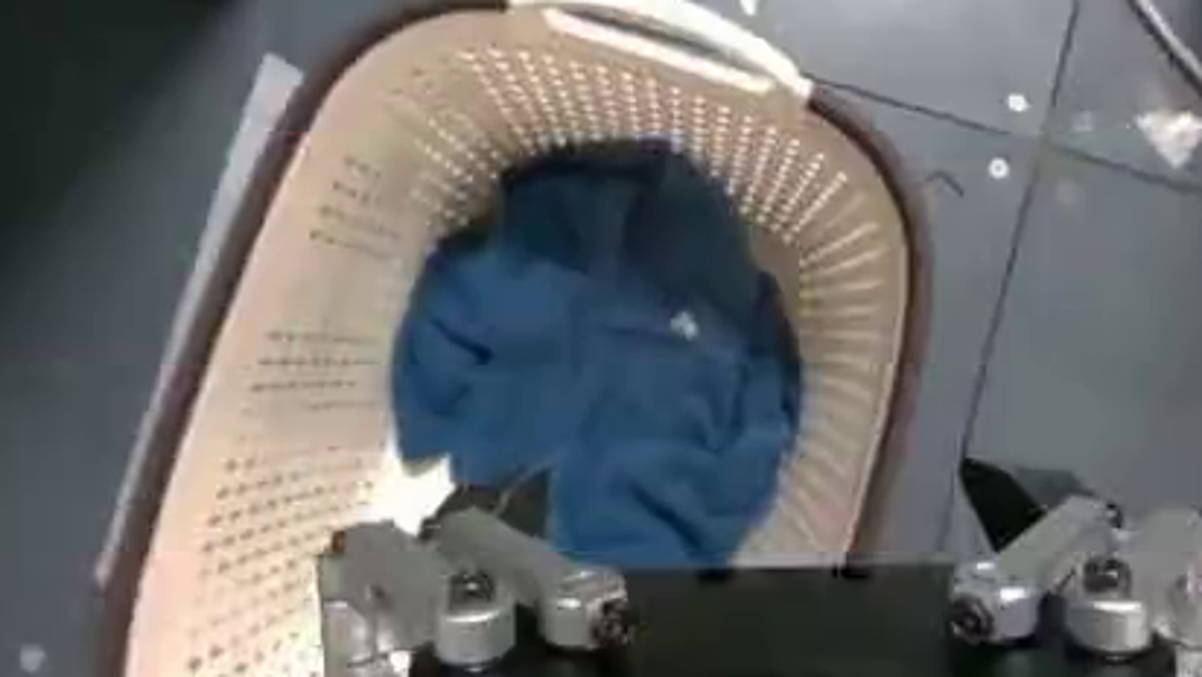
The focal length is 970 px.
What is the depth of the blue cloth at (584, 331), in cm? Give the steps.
Actual span ≈ 19.3 cm
Endpoints: (440, 244), (782, 451)
Apparent span = √((782 - 440)² + (451 - 244)²) = 400 px
Depth = focal length · actual span / apparent span = 970 · 19.3 / 400 = 46.8 cm
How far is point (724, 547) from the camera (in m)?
0.455
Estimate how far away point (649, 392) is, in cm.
46.0
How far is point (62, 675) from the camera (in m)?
0.474
